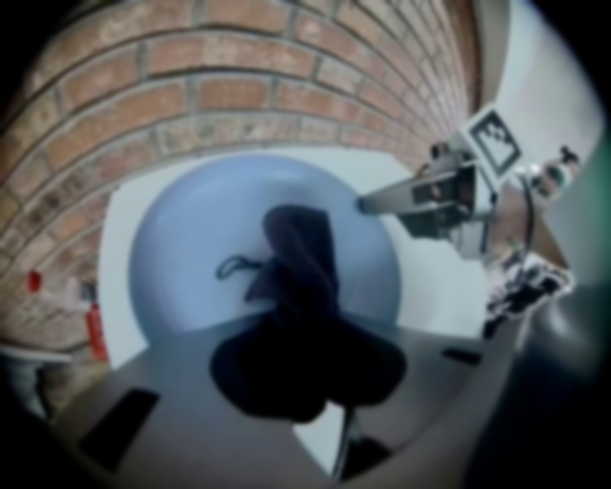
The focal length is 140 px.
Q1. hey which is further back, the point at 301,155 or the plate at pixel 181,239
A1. point at 301,155

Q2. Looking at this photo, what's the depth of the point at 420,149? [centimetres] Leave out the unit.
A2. 60.3

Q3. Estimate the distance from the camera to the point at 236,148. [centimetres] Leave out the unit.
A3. 21.5

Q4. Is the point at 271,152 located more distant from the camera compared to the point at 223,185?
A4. yes

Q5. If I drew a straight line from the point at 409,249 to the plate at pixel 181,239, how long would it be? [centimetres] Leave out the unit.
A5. 31.4

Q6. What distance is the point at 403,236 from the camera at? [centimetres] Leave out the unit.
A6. 22.8

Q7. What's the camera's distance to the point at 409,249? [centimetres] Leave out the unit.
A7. 21.4

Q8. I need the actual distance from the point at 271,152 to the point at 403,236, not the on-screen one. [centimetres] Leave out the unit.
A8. 28.7

